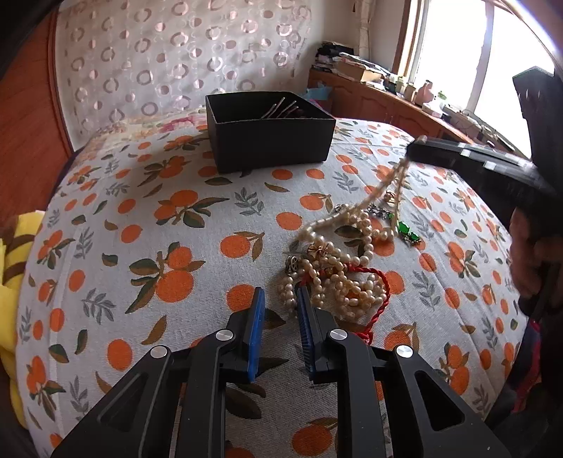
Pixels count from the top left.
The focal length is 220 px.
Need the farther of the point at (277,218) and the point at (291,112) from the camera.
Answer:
the point at (291,112)
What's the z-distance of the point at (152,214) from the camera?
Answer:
16.7 cm
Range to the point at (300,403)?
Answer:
9.3 cm
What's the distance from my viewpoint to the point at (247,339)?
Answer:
7.3 cm
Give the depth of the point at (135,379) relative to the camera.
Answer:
4.7 cm
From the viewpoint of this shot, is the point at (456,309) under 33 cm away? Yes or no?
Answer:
yes
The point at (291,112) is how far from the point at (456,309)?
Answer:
30.5 cm
